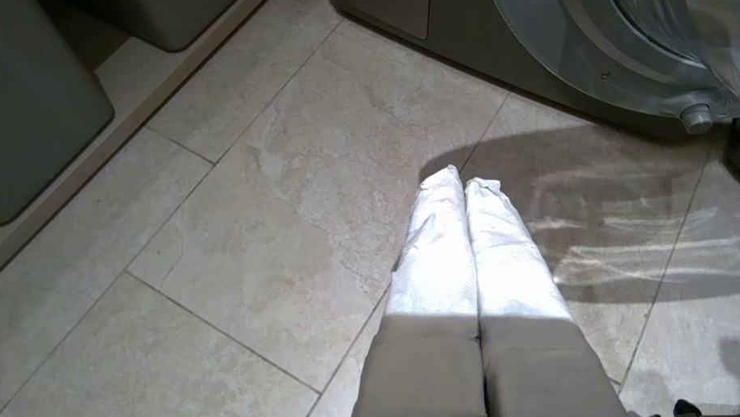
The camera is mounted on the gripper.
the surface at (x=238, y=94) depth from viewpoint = 90.8cm.
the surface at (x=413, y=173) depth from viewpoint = 81.9cm.
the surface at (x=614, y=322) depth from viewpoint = 69.0cm.
